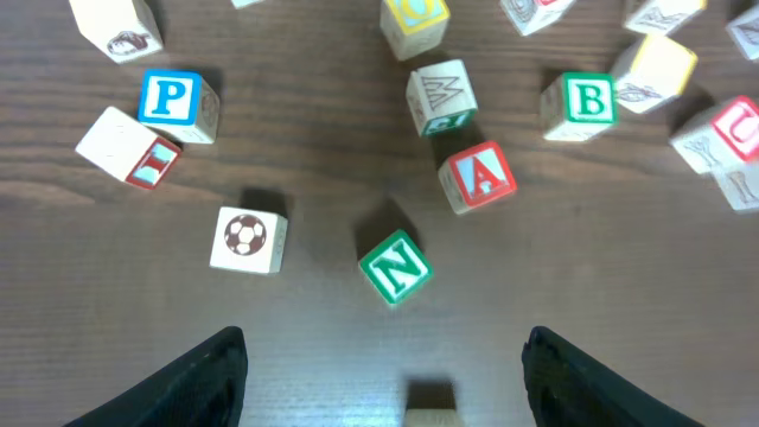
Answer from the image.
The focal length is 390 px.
Give the along-axis distance from the fingertip plane to the cow cube seen at x=116, y=25. Answer in millimetres.
160 millimetres
Is the cow cube seen at x=116, y=25 on the left or right of the gripper as seen in the photo?
Left
Tell me if the tool tip is pointed at the small wooden letter cube seen at x=252, y=230 with no more than 28 millimetres of miss. Answer yes or no.
No
Quick check: fingertips to the small wooden letter cube seen at x=252, y=230, along the approach axis, how far (millimetres)?
101 millimetres
